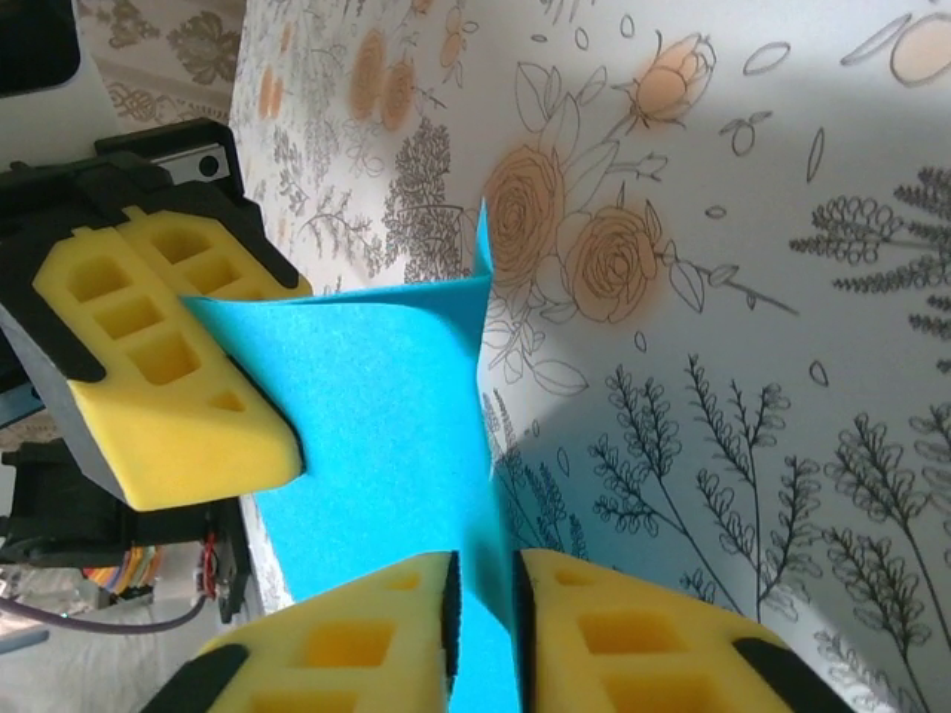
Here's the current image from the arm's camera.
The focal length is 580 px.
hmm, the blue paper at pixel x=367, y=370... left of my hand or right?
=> left
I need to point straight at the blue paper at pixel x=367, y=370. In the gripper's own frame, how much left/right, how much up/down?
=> 1.9 centimeters to the left and 3.0 centimeters up
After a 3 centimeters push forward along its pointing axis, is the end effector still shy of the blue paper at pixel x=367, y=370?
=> no
